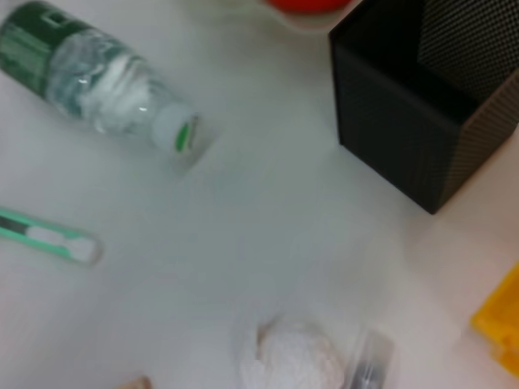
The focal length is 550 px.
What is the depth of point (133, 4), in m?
0.43
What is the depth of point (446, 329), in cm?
28.4
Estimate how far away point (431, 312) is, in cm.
28.8
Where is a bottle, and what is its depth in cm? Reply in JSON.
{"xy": [69, 63], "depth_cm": 33.9}
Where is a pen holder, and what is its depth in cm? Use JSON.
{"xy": [426, 51], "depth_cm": 32.2}
